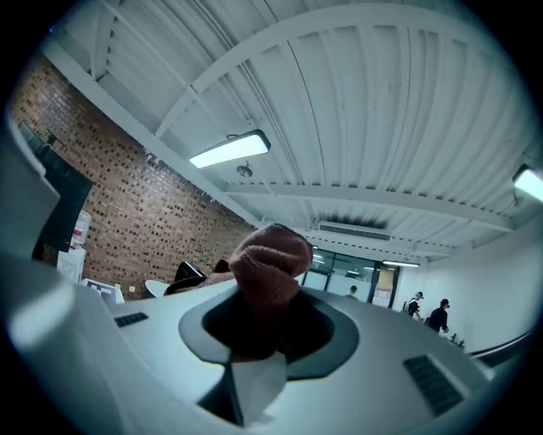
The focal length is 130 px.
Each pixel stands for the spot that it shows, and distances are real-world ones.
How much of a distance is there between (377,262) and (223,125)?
5.49 metres

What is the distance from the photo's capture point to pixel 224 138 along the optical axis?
4.640ft

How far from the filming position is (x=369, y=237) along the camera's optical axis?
182.2 centimetres

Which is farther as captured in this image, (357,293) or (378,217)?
(357,293)

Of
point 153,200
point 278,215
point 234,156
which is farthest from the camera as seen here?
point 278,215

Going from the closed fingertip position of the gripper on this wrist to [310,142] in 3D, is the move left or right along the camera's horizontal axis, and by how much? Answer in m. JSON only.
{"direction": "right", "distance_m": 0.424}

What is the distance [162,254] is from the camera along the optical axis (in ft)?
5.47

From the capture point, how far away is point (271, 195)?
2.03 metres

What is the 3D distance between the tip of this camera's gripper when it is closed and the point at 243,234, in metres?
3.33

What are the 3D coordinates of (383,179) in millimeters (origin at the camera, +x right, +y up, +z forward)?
(1268, 402, 1098)

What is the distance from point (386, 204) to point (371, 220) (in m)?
0.94

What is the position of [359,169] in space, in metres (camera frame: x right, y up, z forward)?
(0.978, 0.500, 1.154)

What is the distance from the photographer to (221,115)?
1.10 m

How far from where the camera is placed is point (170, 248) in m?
1.79

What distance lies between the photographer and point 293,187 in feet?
6.12

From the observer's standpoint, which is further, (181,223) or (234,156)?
(181,223)

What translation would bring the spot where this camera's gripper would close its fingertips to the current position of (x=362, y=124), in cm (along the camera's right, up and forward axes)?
(74.7, 77.0, 62.6)

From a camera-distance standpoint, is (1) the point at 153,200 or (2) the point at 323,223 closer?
(1) the point at 153,200

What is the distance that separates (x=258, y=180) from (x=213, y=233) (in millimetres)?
1423

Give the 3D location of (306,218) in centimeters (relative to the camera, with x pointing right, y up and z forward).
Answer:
(91.3, -6.4, 294.9)

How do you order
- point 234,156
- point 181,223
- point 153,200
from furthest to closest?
point 181,223
point 153,200
point 234,156

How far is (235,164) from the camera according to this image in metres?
1.90

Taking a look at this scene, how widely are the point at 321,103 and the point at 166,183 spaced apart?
7.191 ft

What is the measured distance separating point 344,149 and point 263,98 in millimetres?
848

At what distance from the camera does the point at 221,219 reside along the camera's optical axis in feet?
8.79

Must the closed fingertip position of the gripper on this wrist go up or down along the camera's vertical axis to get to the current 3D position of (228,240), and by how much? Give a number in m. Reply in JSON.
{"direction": "down", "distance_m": 0.511}

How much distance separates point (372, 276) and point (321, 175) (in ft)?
13.92
